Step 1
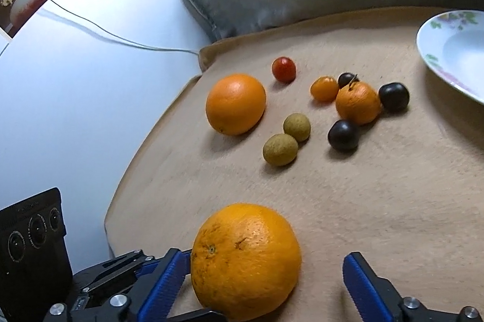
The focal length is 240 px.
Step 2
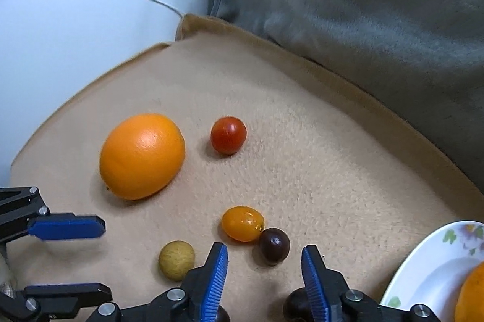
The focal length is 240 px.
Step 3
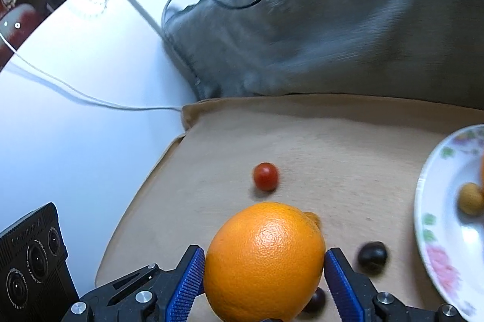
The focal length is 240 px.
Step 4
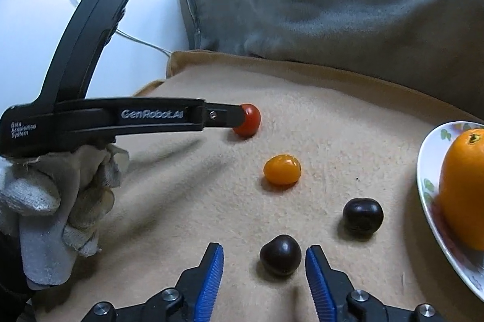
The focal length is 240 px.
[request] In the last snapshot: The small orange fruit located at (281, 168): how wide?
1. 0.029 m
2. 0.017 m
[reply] 1. 0.029 m
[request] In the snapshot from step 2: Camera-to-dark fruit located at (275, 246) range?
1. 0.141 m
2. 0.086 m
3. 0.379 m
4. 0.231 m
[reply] 1. 0.141 m
